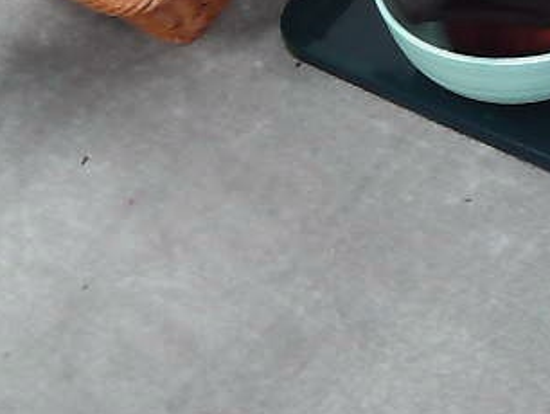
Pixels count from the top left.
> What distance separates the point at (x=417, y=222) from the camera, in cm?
35.8 centimetres
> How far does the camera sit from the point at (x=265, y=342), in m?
0.345 metres
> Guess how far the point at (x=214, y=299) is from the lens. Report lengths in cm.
36.3 centimetres
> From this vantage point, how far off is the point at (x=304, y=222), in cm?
37.3 centimetres
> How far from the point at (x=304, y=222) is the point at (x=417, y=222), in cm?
5.0 centimetres
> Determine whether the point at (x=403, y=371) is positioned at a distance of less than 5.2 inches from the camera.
no
